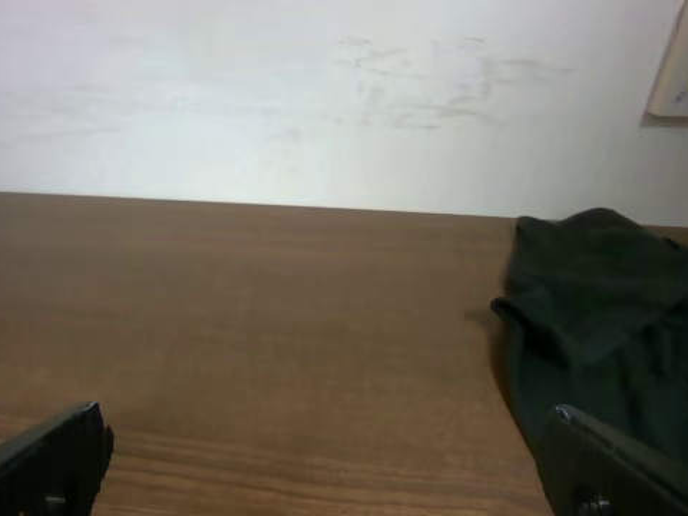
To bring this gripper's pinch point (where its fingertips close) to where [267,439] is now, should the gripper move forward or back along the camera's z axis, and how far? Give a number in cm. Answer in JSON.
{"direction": "forward", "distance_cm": 20.5}

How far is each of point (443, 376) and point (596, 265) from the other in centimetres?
23.6

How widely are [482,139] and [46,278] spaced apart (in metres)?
0.51

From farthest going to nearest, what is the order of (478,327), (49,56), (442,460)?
(49,56), (478,327), (442,460)

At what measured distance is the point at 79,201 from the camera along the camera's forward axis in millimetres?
619

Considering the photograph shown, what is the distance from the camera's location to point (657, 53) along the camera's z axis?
0.53 metres

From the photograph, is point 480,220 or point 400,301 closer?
point 400,301

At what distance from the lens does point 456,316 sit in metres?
0.43

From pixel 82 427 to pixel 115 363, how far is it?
0.30m

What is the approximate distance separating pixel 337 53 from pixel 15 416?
0.47 m

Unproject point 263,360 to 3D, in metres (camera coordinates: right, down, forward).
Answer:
(-0.064, 0.081, 0.364)

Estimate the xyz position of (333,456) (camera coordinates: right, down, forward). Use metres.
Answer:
(-0.007, 0.124, 0.291)

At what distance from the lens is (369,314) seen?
424 millimetres

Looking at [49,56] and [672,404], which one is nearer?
[672,404]

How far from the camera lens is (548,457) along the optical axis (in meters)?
0.10

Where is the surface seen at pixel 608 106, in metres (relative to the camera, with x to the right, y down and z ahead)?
(0.312, -0.179, 0.559)

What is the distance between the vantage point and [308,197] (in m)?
0.62

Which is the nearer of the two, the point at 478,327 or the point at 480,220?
the point at 478,327

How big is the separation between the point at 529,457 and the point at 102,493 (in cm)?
25.7

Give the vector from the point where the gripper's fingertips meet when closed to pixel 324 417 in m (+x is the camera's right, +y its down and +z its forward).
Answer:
(-0.009, 0.075, 0.223)

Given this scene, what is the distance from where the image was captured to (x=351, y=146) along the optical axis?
0.59m

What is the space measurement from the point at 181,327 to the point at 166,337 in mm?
16

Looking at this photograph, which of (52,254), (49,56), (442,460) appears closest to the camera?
(442,460)

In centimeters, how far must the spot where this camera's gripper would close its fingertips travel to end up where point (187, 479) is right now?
22.1

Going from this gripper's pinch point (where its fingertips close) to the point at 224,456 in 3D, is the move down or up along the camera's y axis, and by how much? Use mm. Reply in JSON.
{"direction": "down", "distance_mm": 90}

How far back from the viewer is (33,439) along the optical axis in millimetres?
71

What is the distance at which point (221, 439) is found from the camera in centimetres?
29.7
